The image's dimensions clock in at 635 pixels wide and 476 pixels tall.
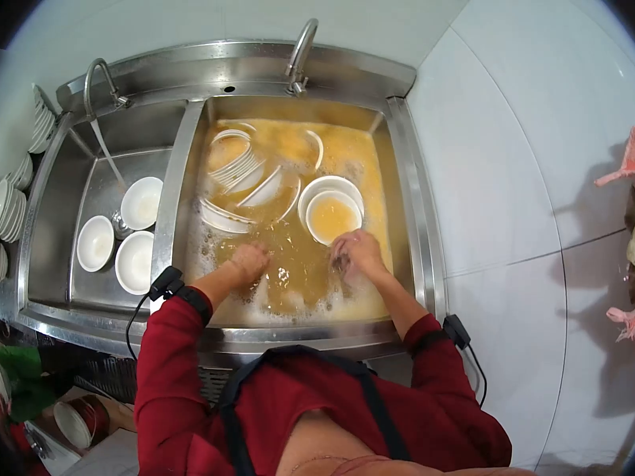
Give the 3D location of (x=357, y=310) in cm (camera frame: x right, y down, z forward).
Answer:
(9.7, 17.6, 56.9)

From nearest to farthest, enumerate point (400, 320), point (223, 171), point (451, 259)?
point (400, 320) → point (451, 259) → point (223, 171)

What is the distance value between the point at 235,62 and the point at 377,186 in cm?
59.9

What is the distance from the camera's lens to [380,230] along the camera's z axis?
63.3 centimetres

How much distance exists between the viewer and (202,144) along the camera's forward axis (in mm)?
582

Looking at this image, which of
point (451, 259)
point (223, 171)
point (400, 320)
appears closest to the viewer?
point (400, 320)

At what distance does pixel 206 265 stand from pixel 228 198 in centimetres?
17.8

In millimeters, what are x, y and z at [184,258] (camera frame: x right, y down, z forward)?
(-296, 44, 486)

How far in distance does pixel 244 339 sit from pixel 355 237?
31.7 cm

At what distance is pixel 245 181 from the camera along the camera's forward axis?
59.9 cm

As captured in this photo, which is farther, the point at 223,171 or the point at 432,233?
the point at 223,171

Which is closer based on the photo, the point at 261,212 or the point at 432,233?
the point at 432,233

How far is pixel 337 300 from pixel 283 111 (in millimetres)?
565

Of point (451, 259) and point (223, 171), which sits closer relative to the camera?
point (451, 259)

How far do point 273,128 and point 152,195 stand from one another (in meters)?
0.436

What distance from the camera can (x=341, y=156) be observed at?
2.249ft

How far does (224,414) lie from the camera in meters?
0.205

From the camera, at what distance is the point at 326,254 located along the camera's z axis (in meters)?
0.595

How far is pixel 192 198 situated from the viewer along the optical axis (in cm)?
53.9

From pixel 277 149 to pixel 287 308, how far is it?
419mm

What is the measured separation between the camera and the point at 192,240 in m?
0.521

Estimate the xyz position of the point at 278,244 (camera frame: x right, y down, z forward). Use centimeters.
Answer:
(-9.5, 1.6, 58.3)

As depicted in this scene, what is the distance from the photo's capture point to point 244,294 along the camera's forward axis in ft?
1.722
